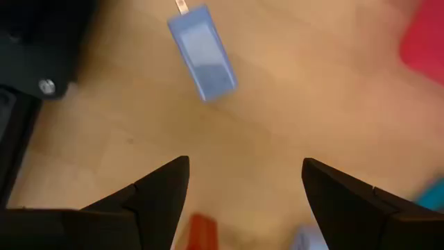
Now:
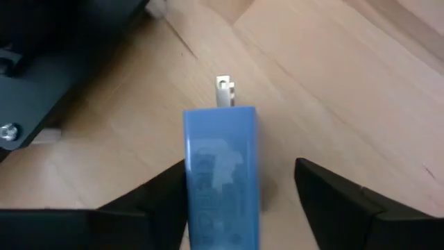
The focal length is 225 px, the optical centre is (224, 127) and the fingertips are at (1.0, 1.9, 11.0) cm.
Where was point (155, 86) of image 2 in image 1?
[140, 22]
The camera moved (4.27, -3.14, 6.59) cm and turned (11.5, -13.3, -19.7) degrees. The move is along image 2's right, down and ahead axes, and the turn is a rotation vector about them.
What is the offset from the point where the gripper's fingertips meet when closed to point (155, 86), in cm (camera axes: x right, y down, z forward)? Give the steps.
Same point in image 1: (140, 22)
Lens distortion: small
Without the rotation = (140, 22) rotated by (-11.5, 13.3, 19.7) degrees = (227, 64)
Parallax in x = 227 − 155 = 72 px
Pixels from centre = 227 − 224 = 3 px
Depth = (focal length × move right − pixels from centre × move ahead) / parallax = (225 × 4.27 − 3 × 6.59) / 72 = (960.75 − 19.77) / 72 = 940.98 / 72 = 13.1 cm
Right of the camera = (x − centre x) × depth / focal length = (155 − 224) × 13.1 / 225 = -4.0 cm
Down from the camera = (y − centre y) × depth / focal length = (86 − 127) × 13.1 / 225 = -2.4 cm
Offset = (right, down, depth) − fingertips = (-4.0, -2.4, 13.1) − (1.0, 1.9, 11.0) = (-5.0, -4.3, 2.1) cm
Between the fingers? no
